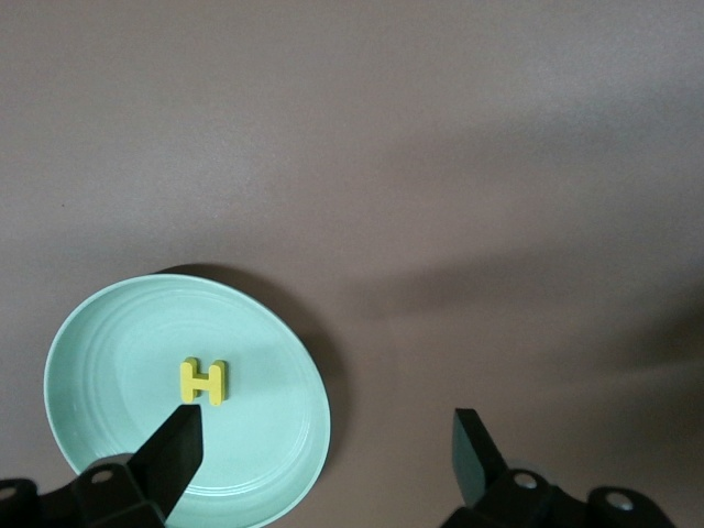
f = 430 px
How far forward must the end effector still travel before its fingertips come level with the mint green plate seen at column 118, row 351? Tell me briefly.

Around 138 millimetres to go.

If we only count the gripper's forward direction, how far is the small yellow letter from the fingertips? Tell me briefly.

Something like 129 millimetres.

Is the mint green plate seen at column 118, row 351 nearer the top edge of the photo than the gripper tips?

Yes.

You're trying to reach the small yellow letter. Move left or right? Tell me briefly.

Confirmed: left.

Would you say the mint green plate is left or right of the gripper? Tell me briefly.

Left!

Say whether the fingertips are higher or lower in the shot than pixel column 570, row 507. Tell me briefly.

The fingertips are higher in the shot.

